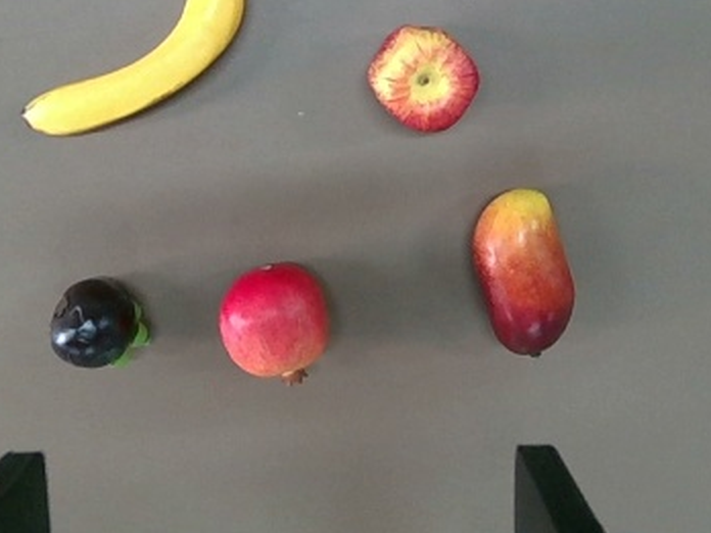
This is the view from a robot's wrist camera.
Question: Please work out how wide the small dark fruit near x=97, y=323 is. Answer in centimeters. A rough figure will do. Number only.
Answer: 6

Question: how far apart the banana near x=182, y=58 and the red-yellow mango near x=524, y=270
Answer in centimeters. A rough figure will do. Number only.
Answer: 27

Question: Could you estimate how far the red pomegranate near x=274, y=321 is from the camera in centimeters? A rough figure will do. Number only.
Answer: 54

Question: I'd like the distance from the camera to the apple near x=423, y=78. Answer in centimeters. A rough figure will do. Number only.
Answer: 51

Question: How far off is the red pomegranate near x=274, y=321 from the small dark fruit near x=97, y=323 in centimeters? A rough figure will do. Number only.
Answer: 13

